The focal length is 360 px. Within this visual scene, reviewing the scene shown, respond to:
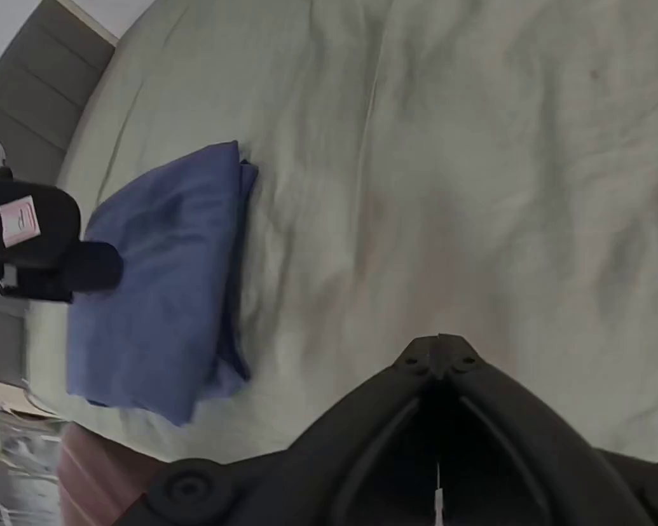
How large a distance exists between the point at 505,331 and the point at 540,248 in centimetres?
4.1

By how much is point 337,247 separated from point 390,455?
0.140m

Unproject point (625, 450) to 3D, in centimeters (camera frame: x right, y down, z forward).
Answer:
(11.0, 8.5, 10.2)

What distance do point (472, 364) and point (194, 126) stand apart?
14.22 inches

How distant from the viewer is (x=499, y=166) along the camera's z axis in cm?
15.7

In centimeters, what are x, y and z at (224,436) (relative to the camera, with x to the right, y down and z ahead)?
(-8.0, 12.4, 24.3)

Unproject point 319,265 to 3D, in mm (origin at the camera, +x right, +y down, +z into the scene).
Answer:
(-6, 1, 209)

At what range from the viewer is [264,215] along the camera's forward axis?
247 mm

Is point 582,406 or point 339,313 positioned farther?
point 339,313

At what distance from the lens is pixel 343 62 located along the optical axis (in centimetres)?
24.2

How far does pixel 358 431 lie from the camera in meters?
0.071

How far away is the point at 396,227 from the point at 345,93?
0.366ft

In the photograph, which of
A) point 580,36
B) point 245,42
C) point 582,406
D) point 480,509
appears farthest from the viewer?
point 245,42

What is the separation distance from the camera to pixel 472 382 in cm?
7.9

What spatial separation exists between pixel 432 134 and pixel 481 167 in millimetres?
36

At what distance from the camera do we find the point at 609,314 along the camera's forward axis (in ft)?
0.382

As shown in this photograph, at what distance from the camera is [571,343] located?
4.90 inches

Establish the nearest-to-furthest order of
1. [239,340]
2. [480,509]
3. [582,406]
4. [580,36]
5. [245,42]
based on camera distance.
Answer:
[480,509], [582,406], [580,36], [239,340], [245,42]

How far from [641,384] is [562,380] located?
0.034 meters

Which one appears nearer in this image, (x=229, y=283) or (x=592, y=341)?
(x=592, y=341)

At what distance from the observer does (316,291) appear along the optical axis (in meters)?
0.206

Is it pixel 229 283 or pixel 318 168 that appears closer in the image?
pixel 318 168

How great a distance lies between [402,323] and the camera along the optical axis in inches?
6.76
